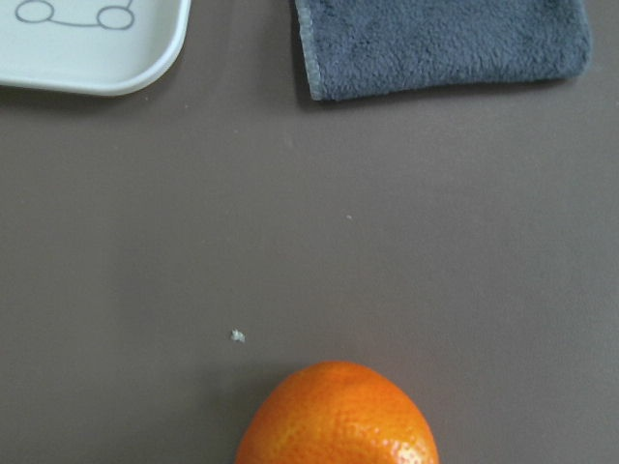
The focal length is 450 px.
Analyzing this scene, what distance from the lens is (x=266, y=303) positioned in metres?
0.20

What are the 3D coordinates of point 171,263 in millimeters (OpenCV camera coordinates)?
(-63, 15, 202)

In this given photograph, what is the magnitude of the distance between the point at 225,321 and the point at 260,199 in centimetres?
5.7

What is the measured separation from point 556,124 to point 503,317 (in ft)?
0.29

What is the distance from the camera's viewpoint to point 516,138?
0.20 meters

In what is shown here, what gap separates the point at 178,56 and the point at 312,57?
0.223 ft

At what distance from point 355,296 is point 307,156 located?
6.7 cm

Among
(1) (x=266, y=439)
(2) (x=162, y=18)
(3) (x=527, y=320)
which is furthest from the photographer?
(2) (x=162, y=18)

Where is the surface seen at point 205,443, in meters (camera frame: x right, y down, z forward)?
(-0.045, 0.091, 0.192)

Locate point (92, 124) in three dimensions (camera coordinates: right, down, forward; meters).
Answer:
(-0.103, -0.050, 0.212)

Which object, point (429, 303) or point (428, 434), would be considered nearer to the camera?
point (428, 434)

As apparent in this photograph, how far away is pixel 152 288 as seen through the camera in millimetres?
201

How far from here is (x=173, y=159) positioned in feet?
0.68

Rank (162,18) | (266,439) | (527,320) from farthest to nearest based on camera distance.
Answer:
(162,18) → (527,320) → (266,439)

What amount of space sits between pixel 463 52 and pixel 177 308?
0.549ft

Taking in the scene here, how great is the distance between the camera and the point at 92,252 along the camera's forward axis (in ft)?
0.67

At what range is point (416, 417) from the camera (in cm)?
15.4

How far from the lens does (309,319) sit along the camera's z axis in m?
0.20

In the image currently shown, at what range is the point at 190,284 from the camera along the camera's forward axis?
20.0cm

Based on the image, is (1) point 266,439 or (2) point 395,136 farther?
(2) point 395,136

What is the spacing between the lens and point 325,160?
204 millimetres

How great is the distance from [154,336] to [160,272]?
0.03 m

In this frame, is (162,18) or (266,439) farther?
(162,18)
